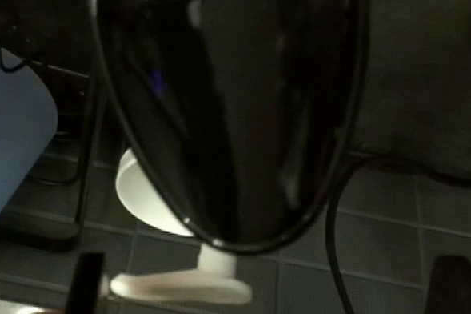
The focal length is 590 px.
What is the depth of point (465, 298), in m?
0.142
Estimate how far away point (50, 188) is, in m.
0.384
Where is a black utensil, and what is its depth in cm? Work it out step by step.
Pixel: (233, 99)
Edge pixels: (108, 89), (362, 89)
Apparent span = 362 - 108 = 254 px
Real span: about 4.9 cm
Depth = focal length * real span / apparent span = 590 * 4.9 / 254 = 11.4 cm
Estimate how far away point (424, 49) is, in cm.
35.0
